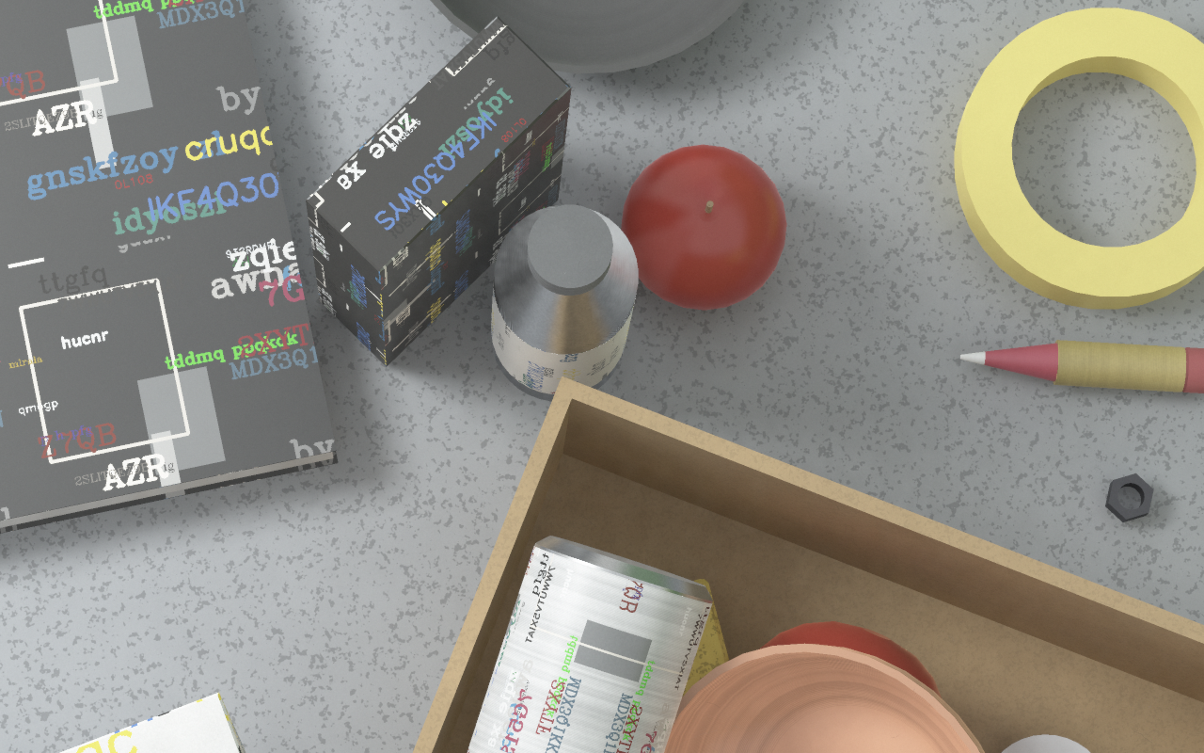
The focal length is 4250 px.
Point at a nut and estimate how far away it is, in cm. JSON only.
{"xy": [1136, 485], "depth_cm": 163.7}
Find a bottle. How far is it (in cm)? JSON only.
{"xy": [562, 299], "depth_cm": 150.9}
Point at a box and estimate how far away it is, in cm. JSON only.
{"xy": [438, 190], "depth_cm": 147.8}
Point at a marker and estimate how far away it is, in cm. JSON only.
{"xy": [1103, 365], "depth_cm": 163.5}
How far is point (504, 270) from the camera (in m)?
1.529
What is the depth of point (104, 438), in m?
1.604
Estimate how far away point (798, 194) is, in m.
1.661
